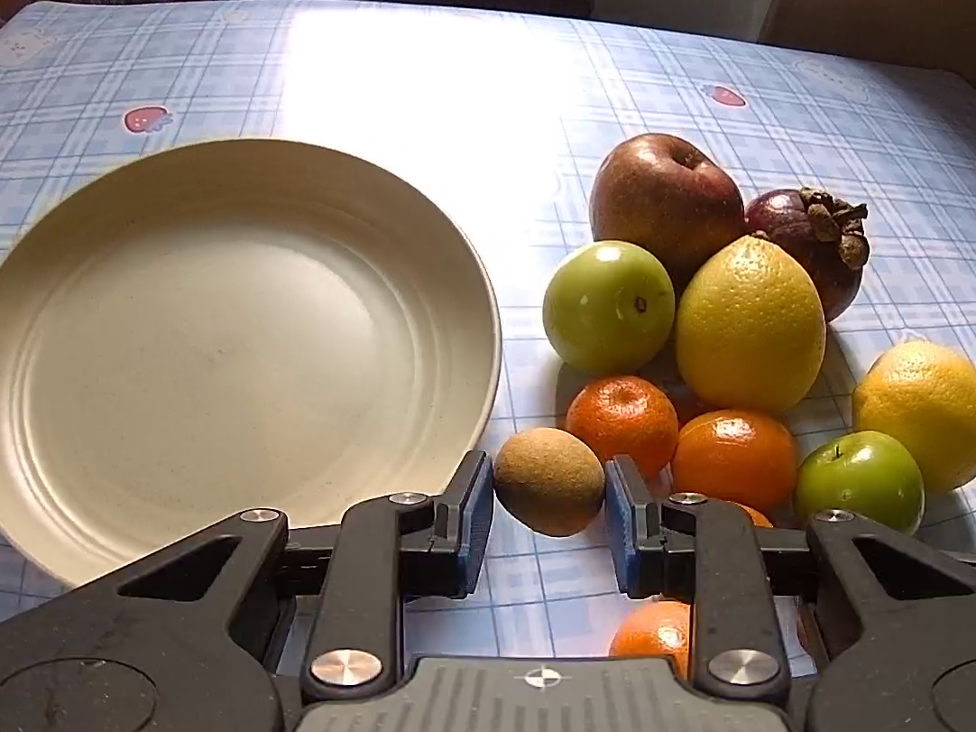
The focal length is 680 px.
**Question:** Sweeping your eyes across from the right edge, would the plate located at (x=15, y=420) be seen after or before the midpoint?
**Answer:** after

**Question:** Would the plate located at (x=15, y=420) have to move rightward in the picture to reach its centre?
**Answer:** yes

